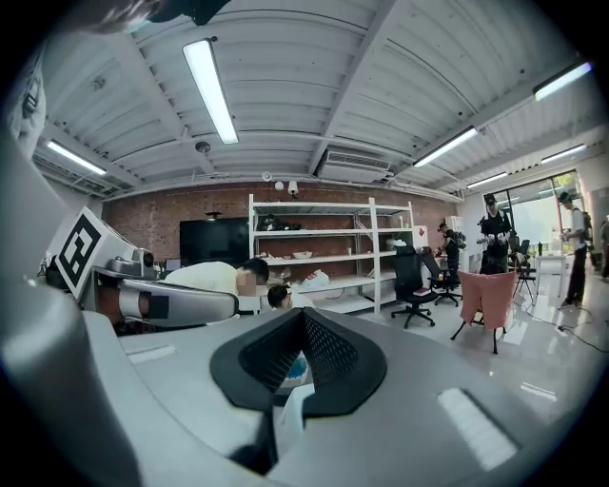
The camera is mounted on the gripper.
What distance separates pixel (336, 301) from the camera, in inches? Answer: I'd say 97.3 inches.
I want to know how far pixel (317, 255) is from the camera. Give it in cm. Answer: About 266.0 centimetres from the camera.
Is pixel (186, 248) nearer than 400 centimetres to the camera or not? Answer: yes
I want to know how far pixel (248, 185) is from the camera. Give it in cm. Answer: I'd say 255.9 centimetres.
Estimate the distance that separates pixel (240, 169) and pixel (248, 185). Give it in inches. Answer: 19.4 inches
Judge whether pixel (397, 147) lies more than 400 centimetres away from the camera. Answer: no
